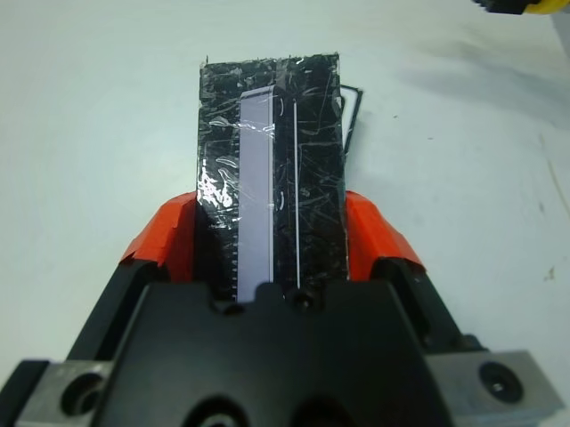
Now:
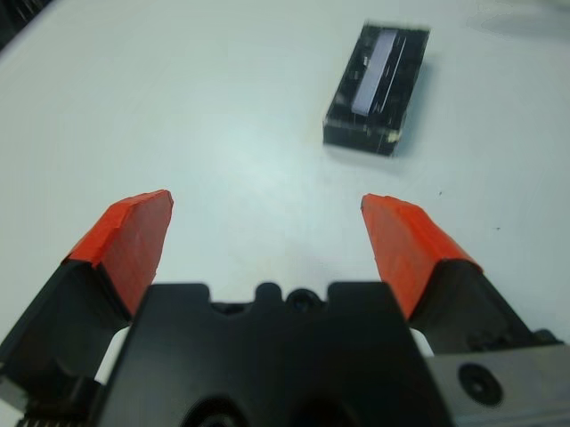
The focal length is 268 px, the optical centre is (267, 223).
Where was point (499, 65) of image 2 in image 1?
[437, 123]
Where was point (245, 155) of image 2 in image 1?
[156, 203]
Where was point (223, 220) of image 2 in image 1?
hidden
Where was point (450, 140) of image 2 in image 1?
[396, 201]
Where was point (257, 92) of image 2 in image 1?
[178, 123]
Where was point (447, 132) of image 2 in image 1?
[392, 192]
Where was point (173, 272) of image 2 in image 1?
hidden
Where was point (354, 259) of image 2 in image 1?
hidden
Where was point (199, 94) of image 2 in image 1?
[99, 117]
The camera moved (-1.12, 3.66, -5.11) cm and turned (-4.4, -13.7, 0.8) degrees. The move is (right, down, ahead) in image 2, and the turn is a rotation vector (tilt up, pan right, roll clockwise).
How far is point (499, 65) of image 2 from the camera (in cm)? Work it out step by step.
Same point in image 1: (437, 123)
Lens distortion: too large to triangulate
Estimated depth ≈ 24.0 cm
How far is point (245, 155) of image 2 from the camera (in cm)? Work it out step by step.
Same point in image 1: (156, 203)
Lens distortion: small
Without the rotation = (156, 203) rotated by (4.4, 13.7, -0.8) degrees = (225, 185)
Shift in y = 185 - 155 = 30 px
Pixels from centre = 185 - 223 = -38 px
Depth = (focal length · move down - pixels from centre · move ahead) / shift = (268 · 3.66 - (-38) · (-5.11)) / 30 = (980.88 - 194.18) / 30 = 786.7 / 30 = 26.2 cm
